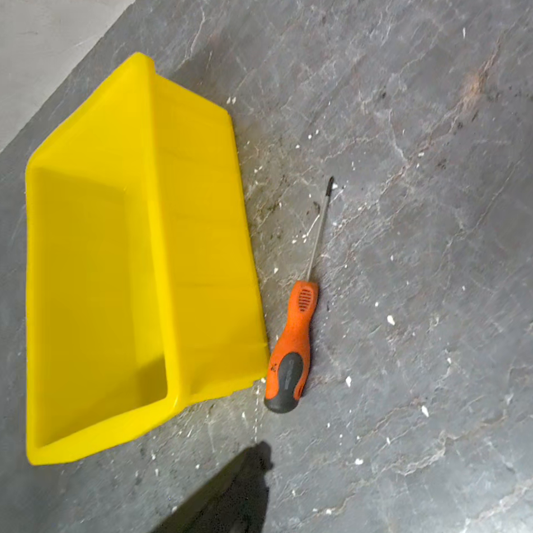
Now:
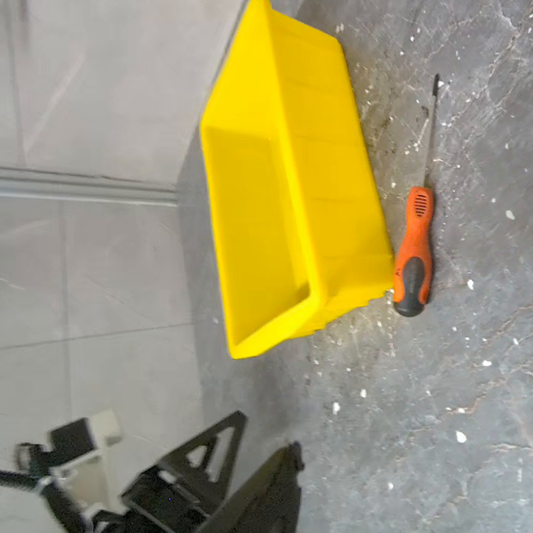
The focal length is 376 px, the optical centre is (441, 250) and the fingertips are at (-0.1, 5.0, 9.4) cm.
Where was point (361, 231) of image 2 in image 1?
[234, 319]
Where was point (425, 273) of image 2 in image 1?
[302, 368]
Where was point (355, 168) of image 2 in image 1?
[234, 249]
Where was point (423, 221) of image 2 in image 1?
[306, 316]
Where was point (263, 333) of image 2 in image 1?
[87, 434]
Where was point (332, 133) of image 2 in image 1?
[211, 212]
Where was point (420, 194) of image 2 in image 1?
[304, 289]
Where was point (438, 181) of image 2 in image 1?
[324, 276]
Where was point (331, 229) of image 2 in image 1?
[200, 317]
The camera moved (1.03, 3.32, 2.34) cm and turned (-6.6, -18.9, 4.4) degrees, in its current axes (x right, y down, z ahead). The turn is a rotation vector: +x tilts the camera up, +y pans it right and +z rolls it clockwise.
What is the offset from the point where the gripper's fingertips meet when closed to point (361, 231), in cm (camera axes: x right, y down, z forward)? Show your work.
In image 1: (234, 319)
Lens distortion: small, but non-square pixels can throw off triangulation
Depth by eye ≈ 28.1 cm
Right of the camera = (x - centre x) × depth / focal length = (361 - 441) × 28.1 / 376 = -6.0 cm
Down from the camera = (y - centre y) × depth / focal length = (231 - 250) × 28.1 / 376 = -1.4 cm
Offset = (right, down, depth) - fingertips = (-6.0, -1.4, 28.1) - (-0.1, 5.0, 9.4) = (-5.9, -6.4, 18.7) cm
Between the fingers? no
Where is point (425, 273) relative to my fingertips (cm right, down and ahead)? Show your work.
In image 1: (302, 368)
Lens distortion: small, but non-square pixels can throw off triangulation
Depth by eye ≈ 25.5 cm
Right of the camera = (x - centre x) × depth / focal length = (425 - 441) × 25.5 / 376 = -1.1 cm
Down from the camera = (y - centre y) × depth / focal length = (273 - 250) × 25.5 / 376 = 1.6 cm
Offset = (right, down, depth) - fingertips = (-1.1, 1.6, 25.5) - (-0.1, 5.0, 9.4) = (-1.0, -3.4, 16.1) cm
Between the fingers? no
